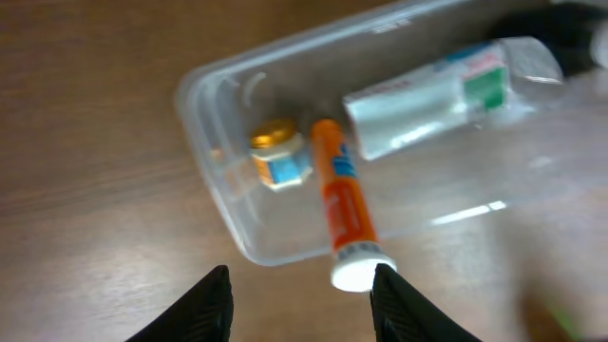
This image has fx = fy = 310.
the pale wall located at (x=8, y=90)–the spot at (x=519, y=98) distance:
pale wall not found
range to the small yellow-lidded jar:
23.7 centimeters
orange tube position in the image:
(x=344, y=199)
